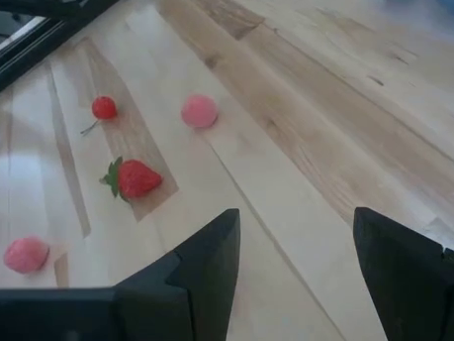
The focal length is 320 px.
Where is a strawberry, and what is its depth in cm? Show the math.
Pixel: (133, 178)
Endpoints: (108, 166), (148, 192)
Size in the image = √((148 − 108)² + (192 − 166)²) = 48 px
Actual size ≈ 3.9 cm
Distance = focal length × actual size ÷ size in the image = 320 × 3.9 ÷ 48 = 26.0 cm
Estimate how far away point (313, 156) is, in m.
0.244
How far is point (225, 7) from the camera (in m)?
0.391
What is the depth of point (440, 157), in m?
0.209
